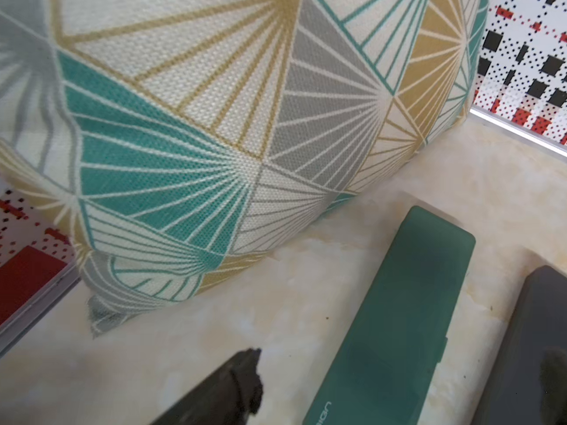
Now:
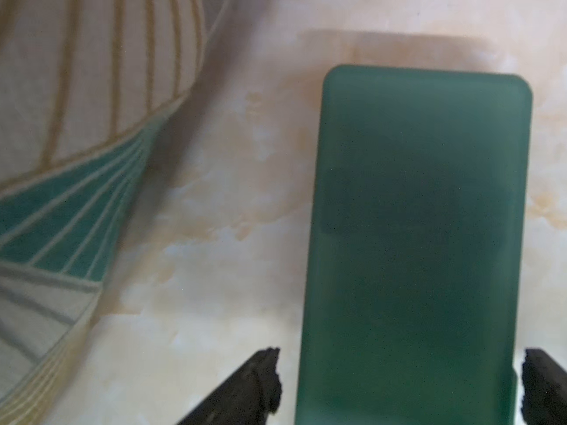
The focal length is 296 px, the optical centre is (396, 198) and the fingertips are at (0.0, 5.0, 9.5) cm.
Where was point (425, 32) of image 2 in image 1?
[444, 211]
